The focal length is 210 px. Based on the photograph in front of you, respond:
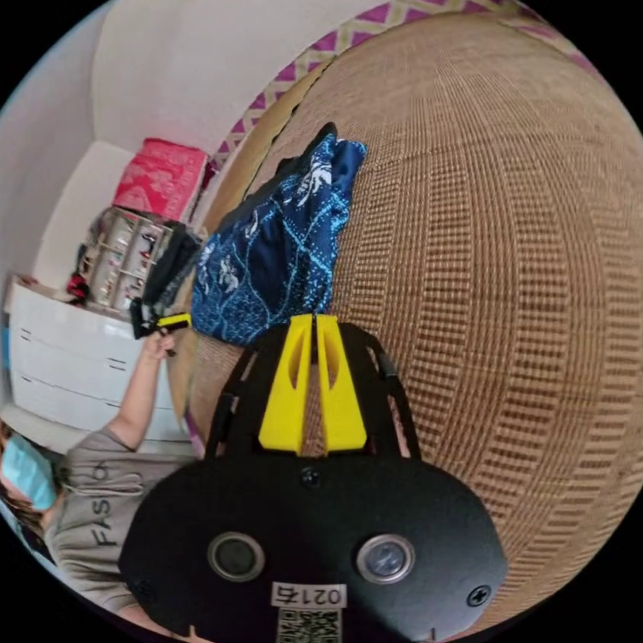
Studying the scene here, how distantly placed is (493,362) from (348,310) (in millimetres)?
157

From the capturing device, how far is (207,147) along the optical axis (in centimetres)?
210.6

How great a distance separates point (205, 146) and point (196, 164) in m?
0.304

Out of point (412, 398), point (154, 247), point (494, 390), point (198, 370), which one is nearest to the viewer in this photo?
point (494, 390)

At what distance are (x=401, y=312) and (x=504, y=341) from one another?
97 mm

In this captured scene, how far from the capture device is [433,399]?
0.503 ft

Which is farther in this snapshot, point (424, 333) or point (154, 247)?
point (154, 247)

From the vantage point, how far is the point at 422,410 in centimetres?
15.7

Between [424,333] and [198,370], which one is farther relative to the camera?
[198,370]

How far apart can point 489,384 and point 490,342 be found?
32mm

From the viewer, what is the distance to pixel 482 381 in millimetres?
129

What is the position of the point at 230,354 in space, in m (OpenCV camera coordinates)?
(-0.196, 0.071, 0.425)

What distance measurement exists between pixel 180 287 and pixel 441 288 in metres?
1.288

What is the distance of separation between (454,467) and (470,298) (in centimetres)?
13.8

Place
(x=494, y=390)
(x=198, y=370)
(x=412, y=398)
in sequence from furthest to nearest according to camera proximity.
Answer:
(x=198, y=370) → (x=412, y=398) → (x=494, y=390)

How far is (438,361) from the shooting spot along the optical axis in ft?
0.520

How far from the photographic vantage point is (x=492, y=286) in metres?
0.136

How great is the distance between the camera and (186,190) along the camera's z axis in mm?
2251

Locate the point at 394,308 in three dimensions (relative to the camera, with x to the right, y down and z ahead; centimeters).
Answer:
(7.2, -1.3, 19.9)

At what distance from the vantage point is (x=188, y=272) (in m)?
1.020

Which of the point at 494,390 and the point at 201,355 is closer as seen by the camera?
the point at 494,390

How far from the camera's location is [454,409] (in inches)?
5.48

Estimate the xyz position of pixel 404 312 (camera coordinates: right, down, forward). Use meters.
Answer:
(0.079, -0.008, 0.191)
